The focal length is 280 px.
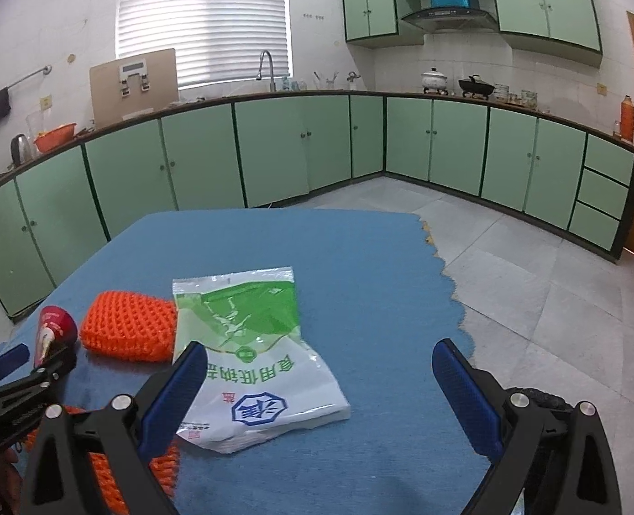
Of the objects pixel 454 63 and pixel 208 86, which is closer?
pixel 208 86

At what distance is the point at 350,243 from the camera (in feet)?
1.174

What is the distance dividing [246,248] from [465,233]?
1.450m

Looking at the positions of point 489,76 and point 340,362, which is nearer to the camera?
point 340,362

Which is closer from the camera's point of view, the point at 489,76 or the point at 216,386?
the point at 216,386

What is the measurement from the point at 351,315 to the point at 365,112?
7.275 ft

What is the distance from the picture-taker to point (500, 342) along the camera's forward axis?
0.783m

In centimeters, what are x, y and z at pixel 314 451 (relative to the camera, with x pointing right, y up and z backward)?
(-0.2, -11.9, -14.3)

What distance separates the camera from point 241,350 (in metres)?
0.206

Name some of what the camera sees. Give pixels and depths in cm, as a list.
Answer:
- salt packet (256, 353): 20.6 cm

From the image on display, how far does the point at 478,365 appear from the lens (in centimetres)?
72.5

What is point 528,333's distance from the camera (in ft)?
2.602

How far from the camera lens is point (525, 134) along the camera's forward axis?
1341 mm

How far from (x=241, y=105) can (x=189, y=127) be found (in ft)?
1.101

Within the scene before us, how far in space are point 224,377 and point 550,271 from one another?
1553 millimetres

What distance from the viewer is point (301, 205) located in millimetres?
1906

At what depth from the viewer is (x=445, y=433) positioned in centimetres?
13.9

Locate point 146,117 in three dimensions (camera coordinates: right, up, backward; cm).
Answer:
(-88.4, 72.9, -112.9)
